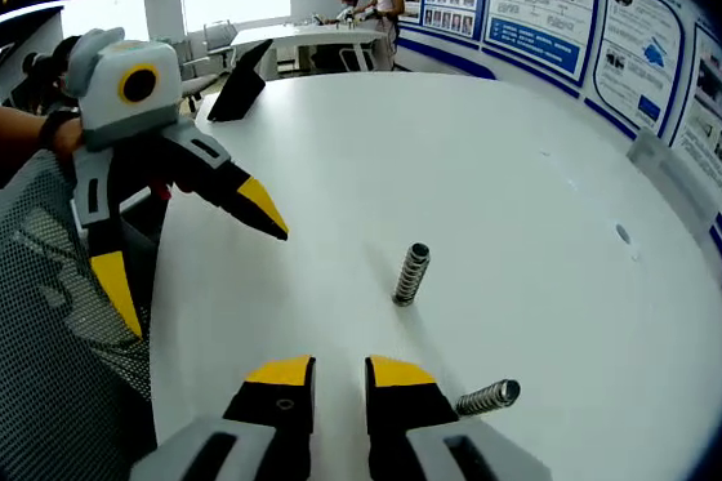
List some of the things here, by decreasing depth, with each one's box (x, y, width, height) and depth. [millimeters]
- gray office chair: [204, 21, 33, 50], 2922 mm
- gray office chair: [171, 40, 49, 72], 1813 mm
- white desk: [231, 25, 156, 55], 1658 mm

